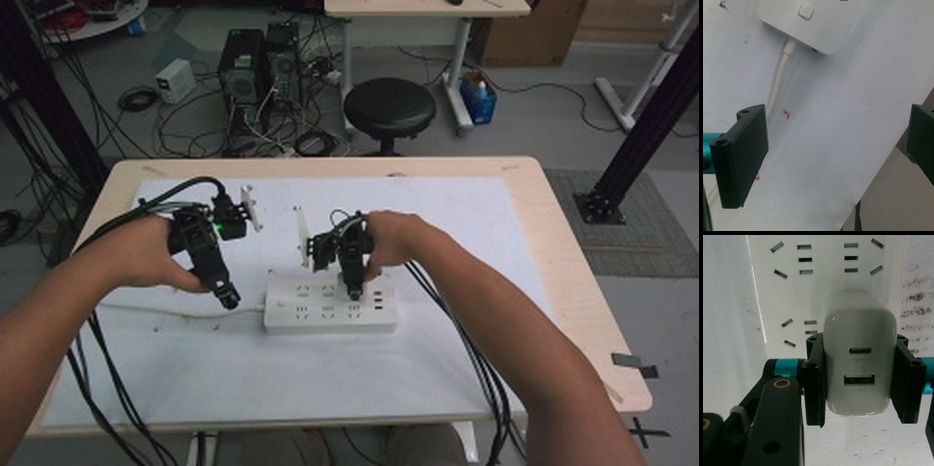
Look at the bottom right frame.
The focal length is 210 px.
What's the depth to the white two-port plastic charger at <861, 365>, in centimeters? 9.0 centimeters
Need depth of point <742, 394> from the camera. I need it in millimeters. 187 millimeters
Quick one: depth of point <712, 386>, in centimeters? 18.4 centimeters
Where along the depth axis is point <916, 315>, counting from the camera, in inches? 6.1 inches
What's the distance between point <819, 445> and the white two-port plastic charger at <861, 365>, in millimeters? 151 millimeters
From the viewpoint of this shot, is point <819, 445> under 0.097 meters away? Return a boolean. False
